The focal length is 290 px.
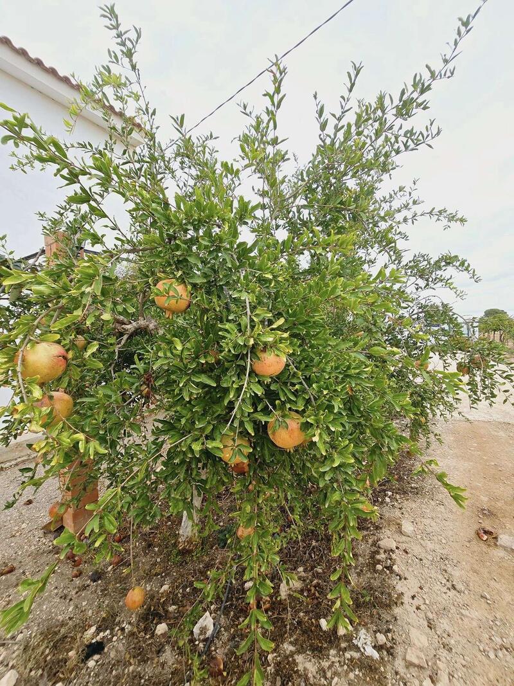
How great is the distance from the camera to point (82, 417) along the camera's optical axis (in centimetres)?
115

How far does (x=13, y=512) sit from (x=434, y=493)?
3839 mm

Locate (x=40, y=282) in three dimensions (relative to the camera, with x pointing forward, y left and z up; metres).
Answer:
(0.90, 0.66, 0.18)

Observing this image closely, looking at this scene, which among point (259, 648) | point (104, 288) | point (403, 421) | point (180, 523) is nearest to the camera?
point (104, 288)

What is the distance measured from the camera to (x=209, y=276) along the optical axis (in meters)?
1.09

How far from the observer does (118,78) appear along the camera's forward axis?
152 cm

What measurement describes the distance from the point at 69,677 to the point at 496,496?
3400mm

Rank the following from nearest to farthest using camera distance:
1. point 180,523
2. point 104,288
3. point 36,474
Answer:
1. point 104,288
2. point 180,523
3. point 36,474

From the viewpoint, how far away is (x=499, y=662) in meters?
1.40

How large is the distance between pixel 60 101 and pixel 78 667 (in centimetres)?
622

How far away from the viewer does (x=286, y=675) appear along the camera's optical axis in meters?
1.33

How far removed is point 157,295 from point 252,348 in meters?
0.39

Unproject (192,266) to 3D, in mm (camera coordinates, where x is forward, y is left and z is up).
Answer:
(1058, 232, 274)

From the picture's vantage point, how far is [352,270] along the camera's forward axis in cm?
150

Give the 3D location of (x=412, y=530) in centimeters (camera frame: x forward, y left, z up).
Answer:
(231, -122, -147)

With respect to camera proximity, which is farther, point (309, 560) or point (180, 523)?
point (180, 523)

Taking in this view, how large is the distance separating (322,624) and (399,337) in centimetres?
188

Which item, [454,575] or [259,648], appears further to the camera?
[454,575]

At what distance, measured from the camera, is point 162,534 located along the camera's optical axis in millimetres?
2180

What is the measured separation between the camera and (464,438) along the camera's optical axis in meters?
4.12

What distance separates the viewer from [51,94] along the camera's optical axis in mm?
4176

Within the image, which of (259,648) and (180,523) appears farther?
(180,523)

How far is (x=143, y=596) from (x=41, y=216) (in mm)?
2396
